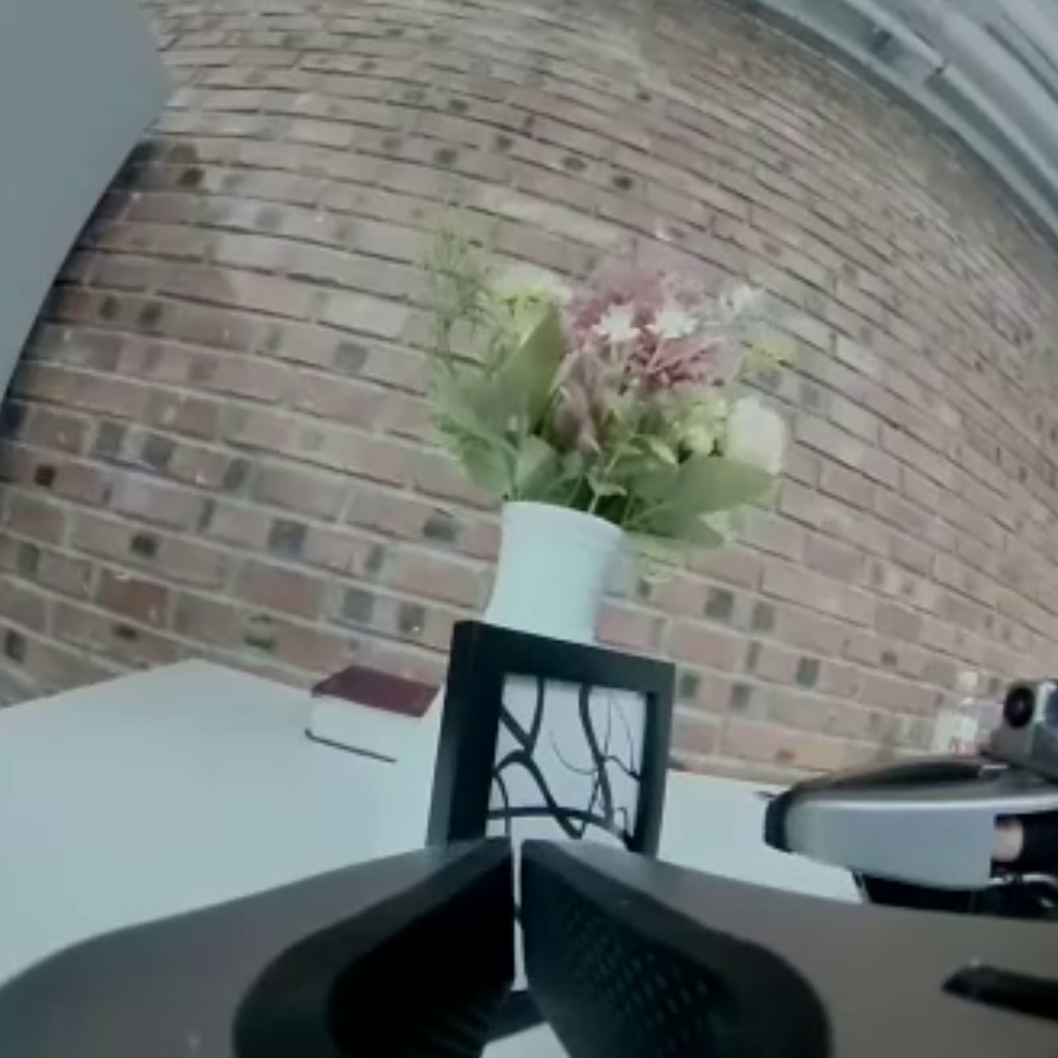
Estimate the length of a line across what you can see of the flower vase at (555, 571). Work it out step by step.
Actual size ≈ 5.0 cm
Edge pixels: (499, 560), (613, 583)
Apparent size = √((613 - 499)² + (583 - 560)²) = 116 px
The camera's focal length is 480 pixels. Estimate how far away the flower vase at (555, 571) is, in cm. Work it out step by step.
Depth = focal length · actual size / apparent size = 480 · 5.0 / 116 = 20.7 cm
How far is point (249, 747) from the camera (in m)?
0.345
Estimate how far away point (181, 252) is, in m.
0.510
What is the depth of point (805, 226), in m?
0.679
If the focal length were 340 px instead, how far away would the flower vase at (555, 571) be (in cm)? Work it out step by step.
Depth = focal length · actual size / apparent size = 340 · 5.0 / 116 = 14.7 cm
